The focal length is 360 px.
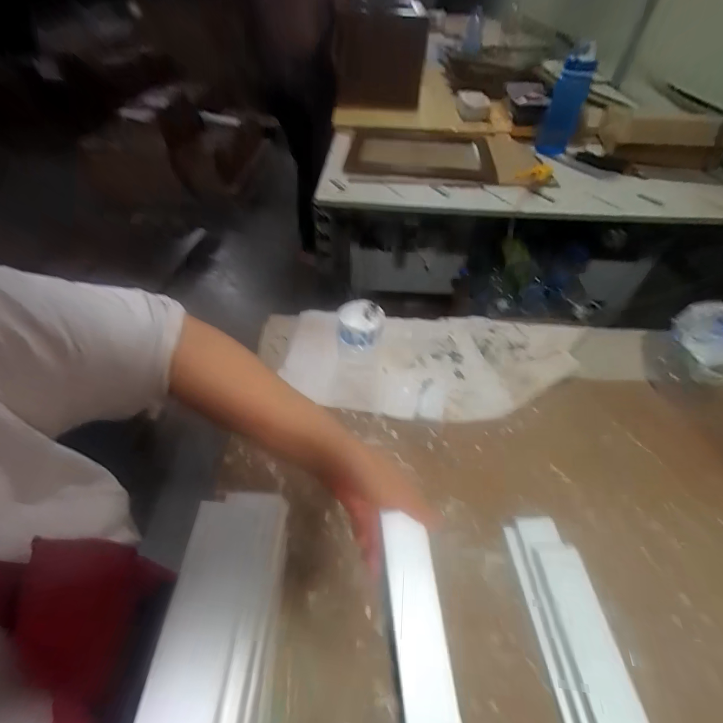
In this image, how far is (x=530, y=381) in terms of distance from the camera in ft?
1.772

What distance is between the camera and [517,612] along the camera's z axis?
0.352 m

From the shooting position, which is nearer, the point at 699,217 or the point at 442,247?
the point at 699,217

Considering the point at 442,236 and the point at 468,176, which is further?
the point at 442,236

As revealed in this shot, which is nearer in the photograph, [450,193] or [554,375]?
[554,375]

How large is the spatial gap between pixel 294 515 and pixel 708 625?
426 mm

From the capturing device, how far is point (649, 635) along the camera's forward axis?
0.352m

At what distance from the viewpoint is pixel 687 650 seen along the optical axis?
0.342m

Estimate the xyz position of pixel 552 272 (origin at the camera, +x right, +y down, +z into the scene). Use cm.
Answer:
(65.1, -30.3, 121.9)

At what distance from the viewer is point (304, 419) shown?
1.096ft

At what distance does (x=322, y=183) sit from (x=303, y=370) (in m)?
0.797

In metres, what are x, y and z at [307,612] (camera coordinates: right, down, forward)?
(-0.053, 0.249, 0.355)

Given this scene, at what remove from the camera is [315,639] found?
1.123ft

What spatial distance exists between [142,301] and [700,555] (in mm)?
630

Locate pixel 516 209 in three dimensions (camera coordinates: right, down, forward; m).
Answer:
(0.426, -0.419, 0.987)

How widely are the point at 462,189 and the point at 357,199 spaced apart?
32.8 cm

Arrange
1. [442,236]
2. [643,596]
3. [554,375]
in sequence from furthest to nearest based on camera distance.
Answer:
[442,236] > [554,375] > [643,596]

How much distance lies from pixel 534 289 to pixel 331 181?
2.533 feet

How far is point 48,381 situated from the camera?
0.214 meters

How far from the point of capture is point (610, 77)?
5.366 feet

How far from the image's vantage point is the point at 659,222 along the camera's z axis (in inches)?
38.92

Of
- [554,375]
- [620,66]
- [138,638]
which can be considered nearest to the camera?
[138,638]

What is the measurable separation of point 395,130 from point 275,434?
5.279 ft
